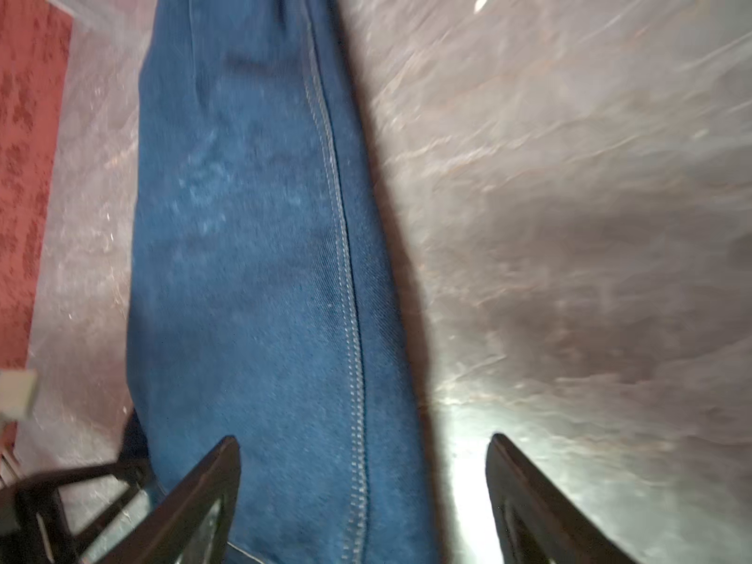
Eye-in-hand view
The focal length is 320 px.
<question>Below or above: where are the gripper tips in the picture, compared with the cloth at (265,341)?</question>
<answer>Below.</answer>
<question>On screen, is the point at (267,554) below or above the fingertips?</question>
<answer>Below.</answer>
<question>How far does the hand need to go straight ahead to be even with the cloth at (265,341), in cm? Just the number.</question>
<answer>8.8</answer>
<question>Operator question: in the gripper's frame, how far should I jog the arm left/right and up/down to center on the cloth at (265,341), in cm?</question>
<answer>left by 5.2; down by 2.9</answer>
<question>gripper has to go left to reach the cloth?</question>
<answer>Yes.</answer>
